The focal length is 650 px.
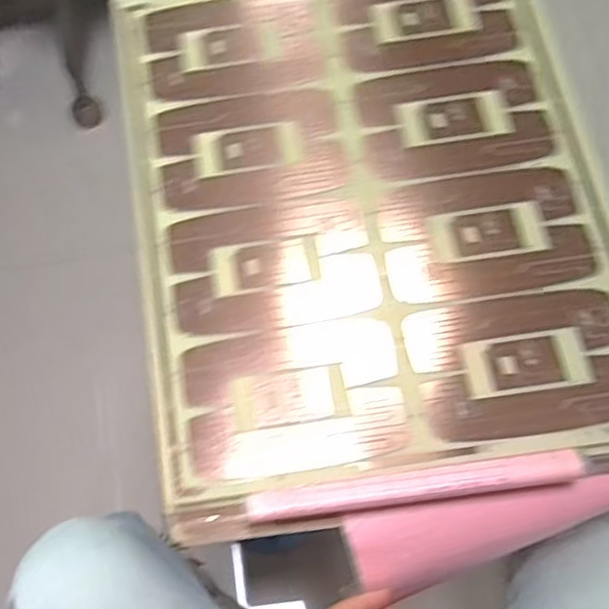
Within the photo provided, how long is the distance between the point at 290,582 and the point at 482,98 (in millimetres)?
754

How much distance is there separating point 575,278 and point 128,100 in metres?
0.363

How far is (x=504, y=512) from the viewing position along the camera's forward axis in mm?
435

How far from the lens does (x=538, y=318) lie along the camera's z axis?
46.5 cm

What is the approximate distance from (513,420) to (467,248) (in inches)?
5.13

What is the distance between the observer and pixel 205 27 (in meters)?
0.590

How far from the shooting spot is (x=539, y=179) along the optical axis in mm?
521

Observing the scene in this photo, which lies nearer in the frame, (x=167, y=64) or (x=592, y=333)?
(x=592, y=333)

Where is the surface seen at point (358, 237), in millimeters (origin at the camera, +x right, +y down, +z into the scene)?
(38, -44, 495)

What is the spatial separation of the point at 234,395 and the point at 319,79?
0.268 m

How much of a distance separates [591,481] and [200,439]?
0.263 meters

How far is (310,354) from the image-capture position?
0.448 meters

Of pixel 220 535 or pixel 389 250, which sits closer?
pixel 220 535

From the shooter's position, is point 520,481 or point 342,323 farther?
point 342,323

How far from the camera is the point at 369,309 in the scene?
46.5cm

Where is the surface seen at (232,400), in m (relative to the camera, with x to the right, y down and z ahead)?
(-0.049, 0.066, 0.435)

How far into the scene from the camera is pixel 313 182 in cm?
51.7

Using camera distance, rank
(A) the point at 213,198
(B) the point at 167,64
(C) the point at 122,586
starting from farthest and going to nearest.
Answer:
1. (B) the point at 167,64
2. (A) the point at 213,198
3. (C) the point at 122,586

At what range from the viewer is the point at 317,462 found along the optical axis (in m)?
0.412

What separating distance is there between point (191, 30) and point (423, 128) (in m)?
0.210

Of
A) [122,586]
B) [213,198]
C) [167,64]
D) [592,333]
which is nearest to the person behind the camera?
[122,586]

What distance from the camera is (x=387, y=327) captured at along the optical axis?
0.458 meters

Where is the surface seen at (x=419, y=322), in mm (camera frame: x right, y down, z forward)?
(78, 16, 461)
